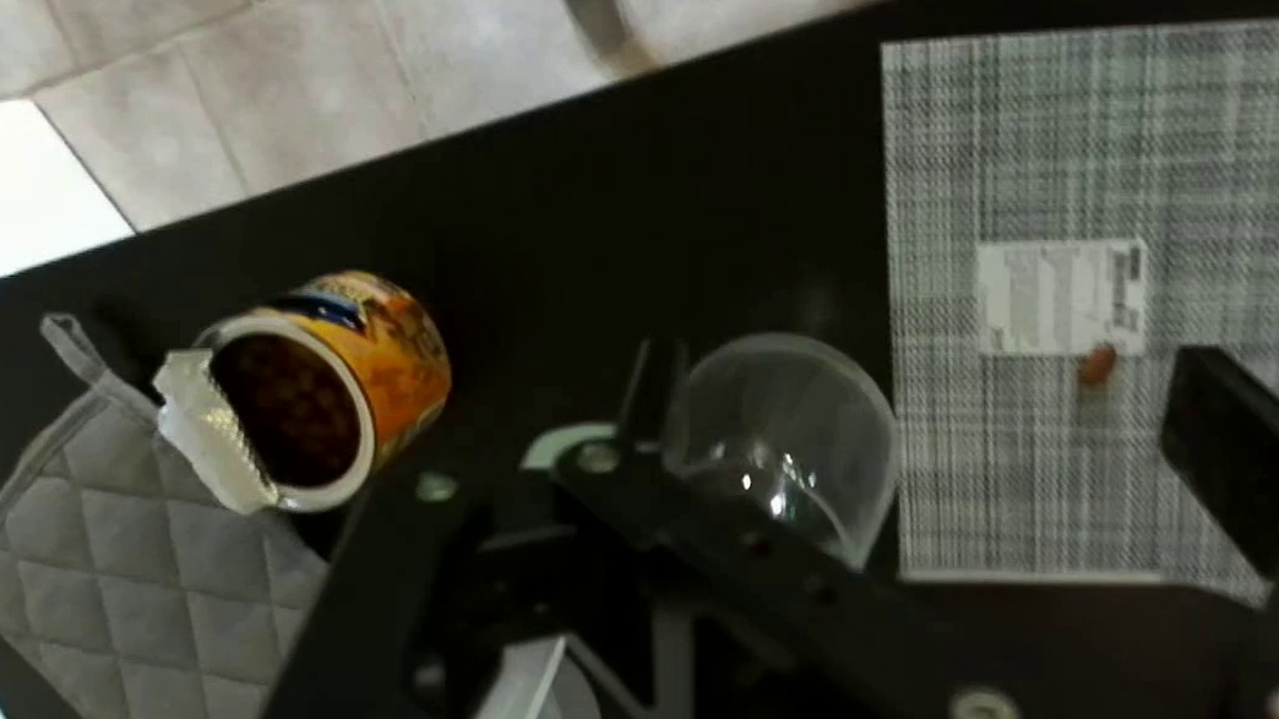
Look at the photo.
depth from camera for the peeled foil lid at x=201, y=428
Roughly 36.8 cm.
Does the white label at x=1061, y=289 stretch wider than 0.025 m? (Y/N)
Y.
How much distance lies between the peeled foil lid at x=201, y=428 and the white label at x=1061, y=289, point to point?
Roughly 35.0 cm.
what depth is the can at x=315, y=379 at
Roughly 38.9 cm.
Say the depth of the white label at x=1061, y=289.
Roughly 34.6 cm.
